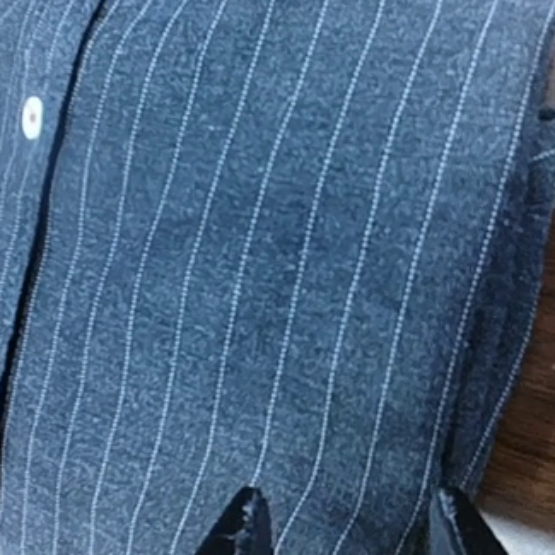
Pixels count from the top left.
Across and up/down, how far is the pinstriped shirt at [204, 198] from where the TCP is pointing? Give it in centimeters. A rough figure will do. Don't use digits.
left: three centimetres; up: four centimetres
Which way should you move, and how far in each direction, so you point directly at the white button at [33, 108]? Give it in centimeters. A rough figure will do. Don't use digits.
left: nine centimetres; up: five centimetres
If the end effector travels 10 centimetres straight along where it's pointed, does it stop short of the white button at [33, 108]?
no
Report the distance the pinstriped shirt lies ahead of the fingertips along the gripper's heading. Give it in centimeters. A rough figure will do. Don't use digits.
six centimetres
